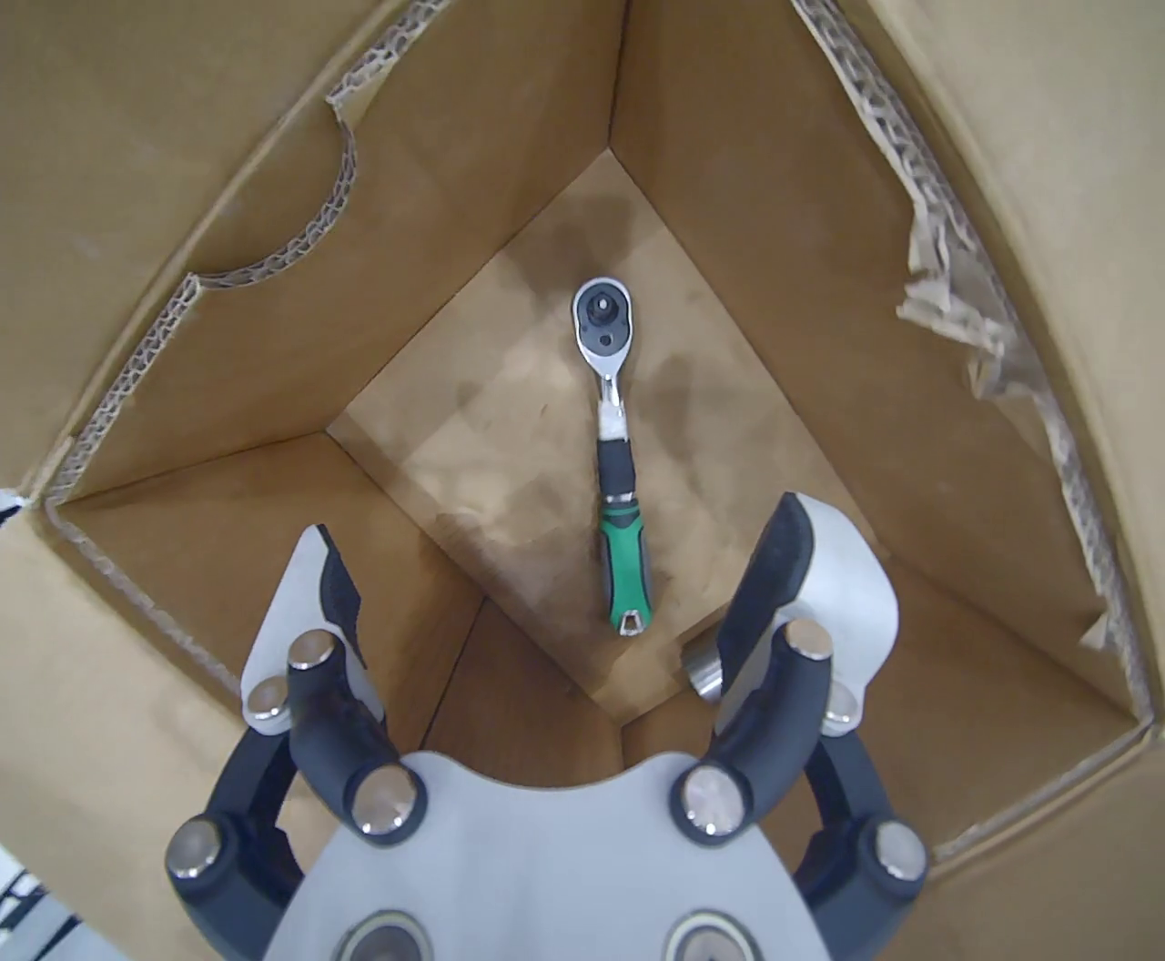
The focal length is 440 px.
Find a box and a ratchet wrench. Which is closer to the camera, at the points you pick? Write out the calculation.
Box: pixel (436, 182), depth ≈ 14.1 cm
Ratchet wrench: pixel (612, 457), depth ≈ 24.7 cm
Depths: 14.1 < 24.7
Closer to the camera: box
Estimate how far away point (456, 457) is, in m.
0.263
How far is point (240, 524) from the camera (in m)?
0.180
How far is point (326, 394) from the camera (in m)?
0.222
